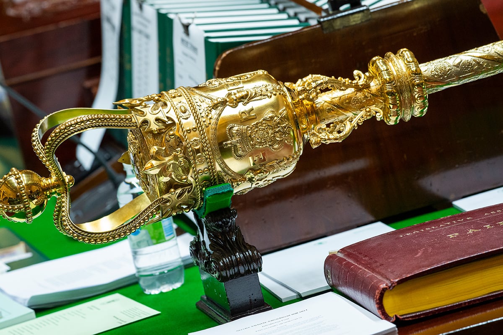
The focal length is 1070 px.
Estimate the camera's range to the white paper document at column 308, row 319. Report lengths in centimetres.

Roughly 115.3 cm from the viewpoint.

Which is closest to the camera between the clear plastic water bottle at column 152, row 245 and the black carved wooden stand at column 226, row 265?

The black carved wooden stand is nearer.

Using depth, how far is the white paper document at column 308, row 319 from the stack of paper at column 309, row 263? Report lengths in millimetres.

I'd say 208 mm.

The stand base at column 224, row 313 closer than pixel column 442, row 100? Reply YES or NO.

YES

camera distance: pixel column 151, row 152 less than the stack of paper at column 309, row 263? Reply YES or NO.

YES

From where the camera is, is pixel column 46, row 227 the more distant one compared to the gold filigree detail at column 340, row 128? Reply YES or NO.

YES

